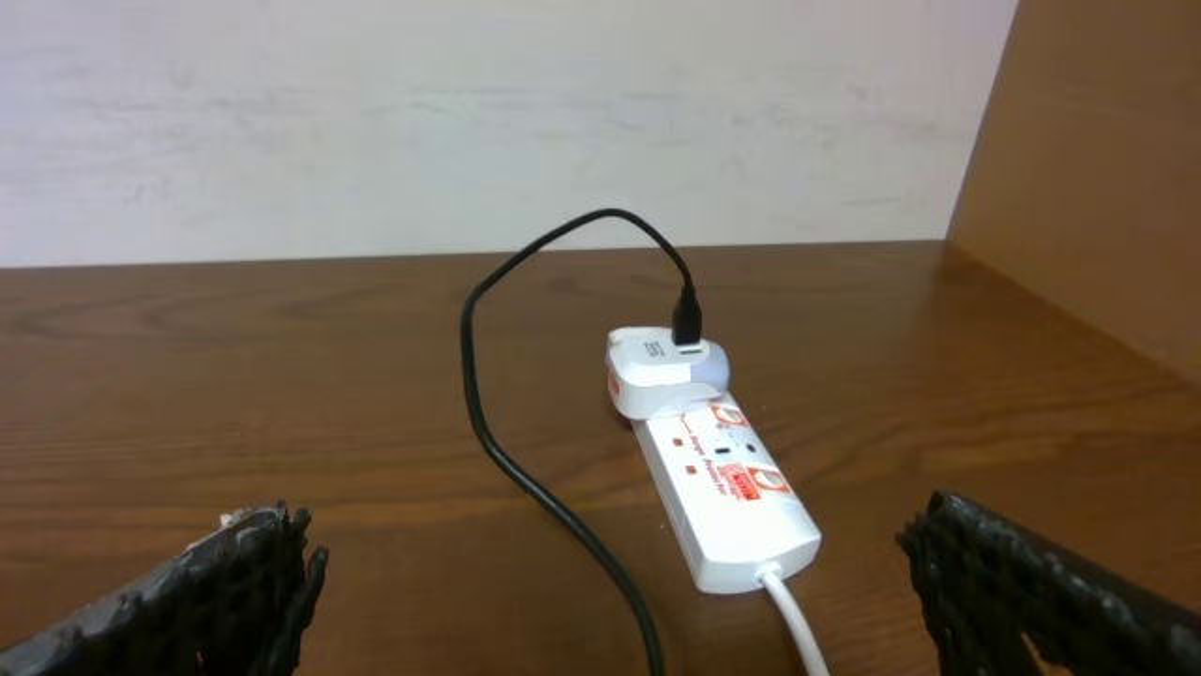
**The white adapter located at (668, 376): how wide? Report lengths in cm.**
7.3cm

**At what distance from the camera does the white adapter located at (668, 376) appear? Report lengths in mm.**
354mm

